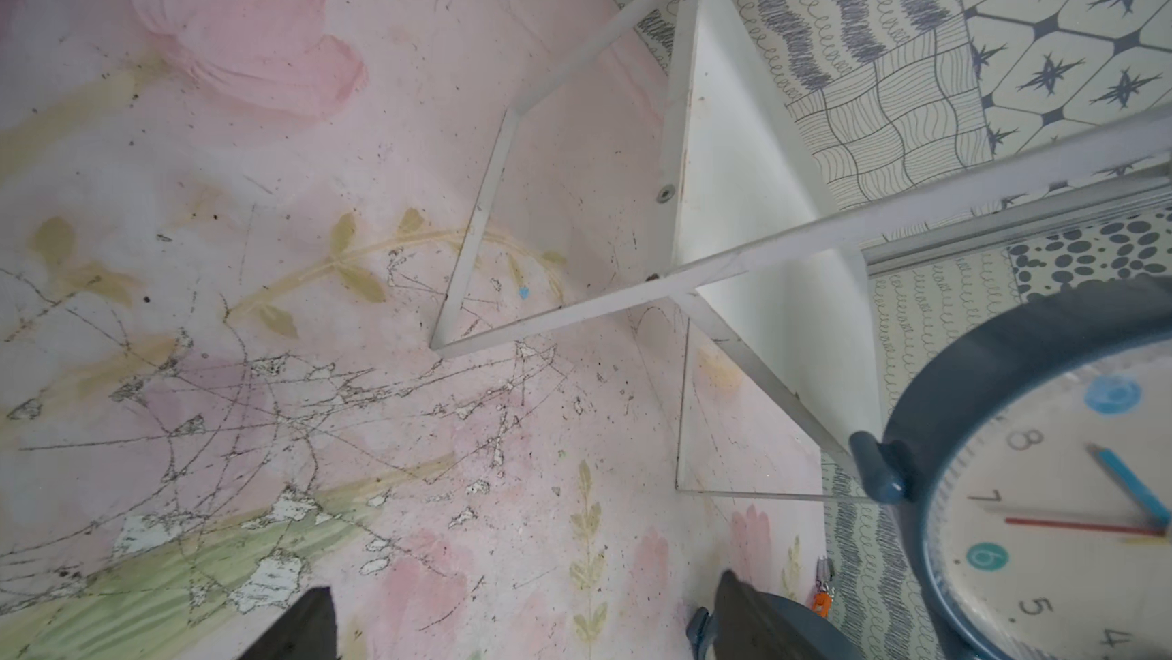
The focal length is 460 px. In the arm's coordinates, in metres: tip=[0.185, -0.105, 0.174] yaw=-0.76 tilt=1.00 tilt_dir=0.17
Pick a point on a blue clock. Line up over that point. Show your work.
Blue clock: at (1030, 461)
Spot straight below the gripper: (285, 547)
Gap right in the image ≈ 0.132 m
Gap up in the image ≈ 0.030 m
Image right, in the arm's axes = (cos(yaw), sin(yaw)) = (cos(-0.76), sin(-0.76)) = (0.725, -0.689)
Image up, in the arm's axes = (-sin(yaw), cos(yaw)) = (0.689, 0.725)
Move = gap right × image right + gap up × image up = 0.132 × (0.725, -0.689) + 0.030 × (0.689, 0.725) = (0.116, -0.069) m
Target = tip + move = (0.185, -0.105) + (0.116, -0.069) = (0.301, -0.174) m
Distance to move = √(0.116² + (-0.069)²) = 0.135 m
Lined up before moving (within 0.02 m)? 0.135 ≥ 0.02, so no
